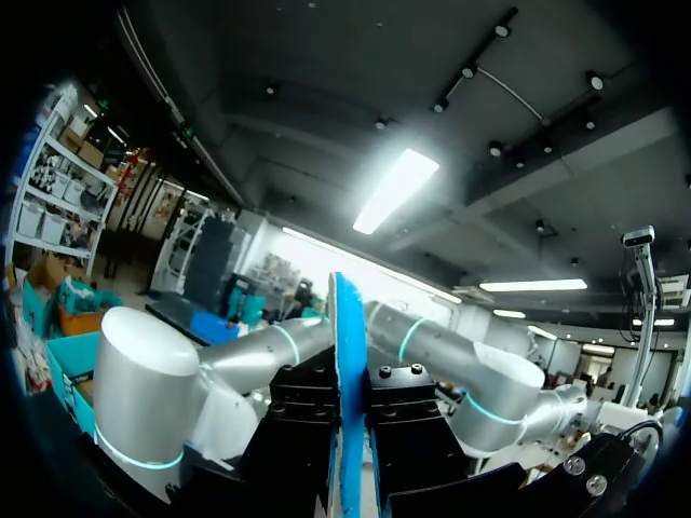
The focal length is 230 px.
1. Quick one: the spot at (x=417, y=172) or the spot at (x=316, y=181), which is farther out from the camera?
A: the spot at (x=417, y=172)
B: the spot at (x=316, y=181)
B
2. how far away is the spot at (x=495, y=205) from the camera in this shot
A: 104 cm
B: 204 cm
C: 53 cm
B
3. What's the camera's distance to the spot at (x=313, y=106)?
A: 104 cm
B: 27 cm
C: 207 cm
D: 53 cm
C
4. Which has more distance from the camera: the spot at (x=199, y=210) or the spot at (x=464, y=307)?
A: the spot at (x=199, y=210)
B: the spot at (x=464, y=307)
B
